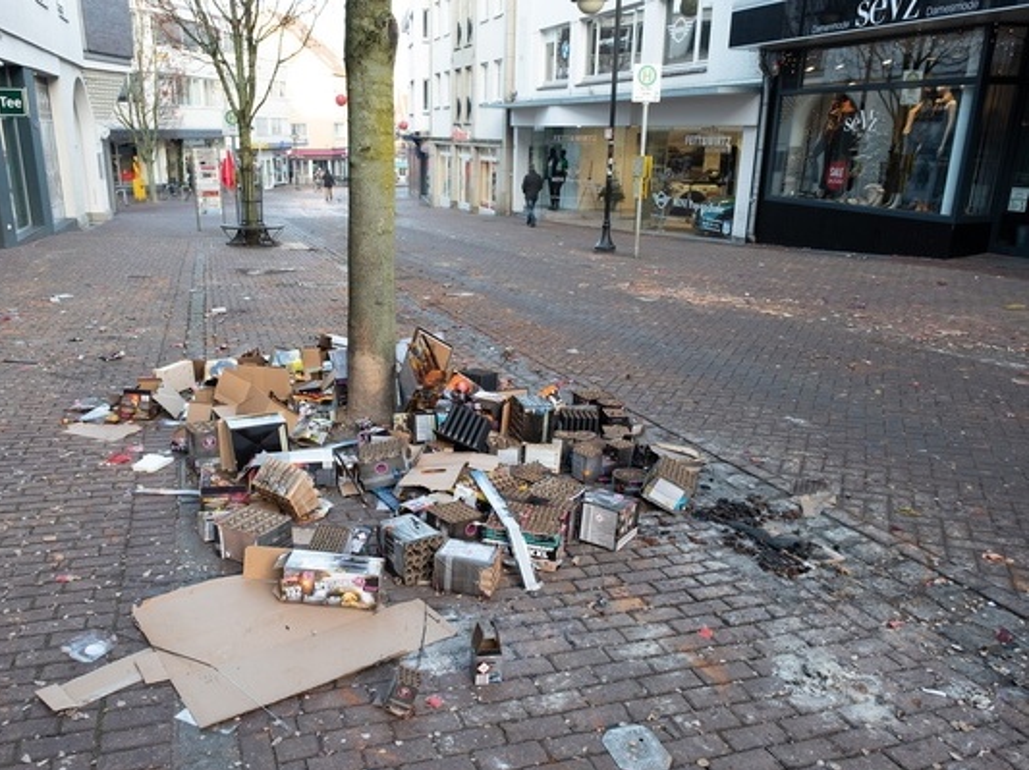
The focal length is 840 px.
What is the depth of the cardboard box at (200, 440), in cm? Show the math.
Endpoints: (202, 421), (202, 460)
True span ~ 25.6 cm
Apparent span = 460 - 421 = 39 px
Depth = focal length * true span / apparent span = 840 * 25.6 / 39 = 551.4 cm
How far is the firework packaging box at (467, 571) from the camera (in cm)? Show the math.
Endpoints: (433, 568), (502, 568)
True span ~ 33.2 cm
Apparent span = 502 - 433 = 69 px
Depth = focal length * true span / apparent span = 840 * 33.2 / 69 = 404.2 cm
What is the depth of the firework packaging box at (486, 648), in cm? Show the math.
Endpoints: (485, 618), (488, 685)
True span ~ 27.3 cm
Apparent span = sqrt((488 - 485)**2 + (685 - 618)**2) = 67 px
Depth = focal length * true span / apparent span = 840 * 27.3 / 67 = 342.3 cm
